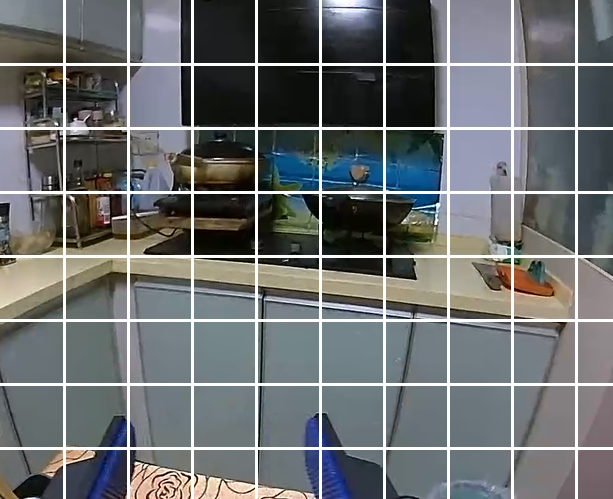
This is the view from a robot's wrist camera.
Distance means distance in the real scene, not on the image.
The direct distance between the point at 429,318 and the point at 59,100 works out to 1.27 meters.
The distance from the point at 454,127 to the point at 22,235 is 1.44 meters.
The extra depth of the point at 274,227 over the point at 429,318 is 0.51 meters.
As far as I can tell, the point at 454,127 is 1.38 meters from the camera.
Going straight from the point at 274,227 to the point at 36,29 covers 1.01 meters.
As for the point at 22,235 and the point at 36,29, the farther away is the point at 22,235.
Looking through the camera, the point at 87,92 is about 1.31 meters away.
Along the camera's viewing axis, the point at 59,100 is 1.19 meters out.
